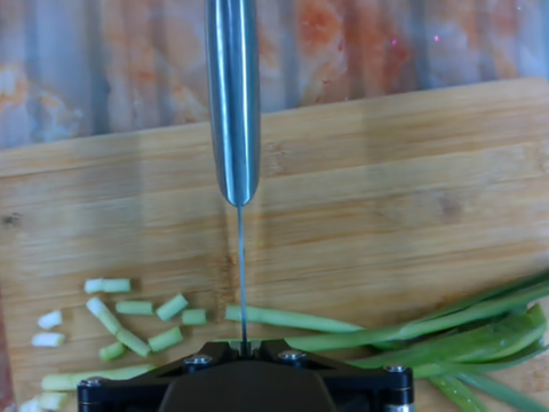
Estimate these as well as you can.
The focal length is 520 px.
In this image, the depth of pixel (397, 195) is roughly 306 mm.
From where the picture was taken, pixel (431, 355) is about 292 mm away.
The camera is separated from pixel (60, 107) by 321 mm.
The camera's distance to pixel (542, 174) comes out to 308 mm.
distance from pixel (8, 118) to pixel (431, 355) is roughly 291 mm
The 3D distance between pixel (397, 195) and pixel (60, 107) comes to 215 mm.
